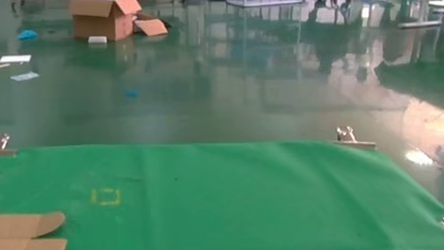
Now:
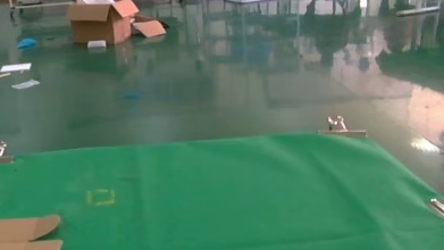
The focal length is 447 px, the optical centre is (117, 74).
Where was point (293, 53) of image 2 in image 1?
[292, 60]
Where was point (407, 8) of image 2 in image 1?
[408, 21]
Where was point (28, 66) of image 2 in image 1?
[28, 58]
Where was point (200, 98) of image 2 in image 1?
[199, 99]
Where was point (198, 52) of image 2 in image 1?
[197, 53]
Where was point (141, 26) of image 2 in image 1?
[143, 24]
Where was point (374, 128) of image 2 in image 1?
[371, 139]
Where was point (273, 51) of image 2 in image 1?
[273, 57]
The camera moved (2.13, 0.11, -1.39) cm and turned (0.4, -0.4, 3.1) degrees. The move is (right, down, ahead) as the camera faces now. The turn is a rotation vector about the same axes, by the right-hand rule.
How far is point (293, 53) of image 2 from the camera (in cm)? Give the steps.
Same point in image 1: (292, 60)
Lens distortion: small
With the camera's turn undone = (292, 60) rotated by (-0.4, 0.4, -3.1) degrees = (295, 54)
Disparity in x = 295 − 293 = 2 px, too small to triangulate
Estimated depth ≈ 394.6 cm
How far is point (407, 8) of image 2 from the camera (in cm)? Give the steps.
Same point in image 1: (408, 21)
Lens distortion: too large to triangulate
Estimated depth ≈ 512.2 cm
